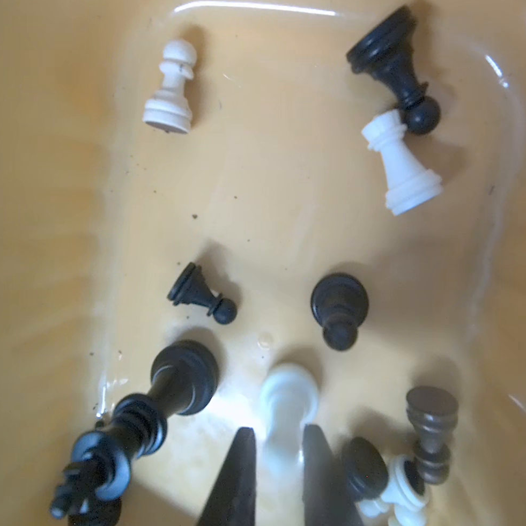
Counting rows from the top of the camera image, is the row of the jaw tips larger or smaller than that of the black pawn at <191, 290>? Larger
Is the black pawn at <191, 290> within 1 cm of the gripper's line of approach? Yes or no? No
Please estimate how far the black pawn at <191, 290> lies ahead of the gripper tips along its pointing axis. Roughly 0.044 m
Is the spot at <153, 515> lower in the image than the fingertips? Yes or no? Yes
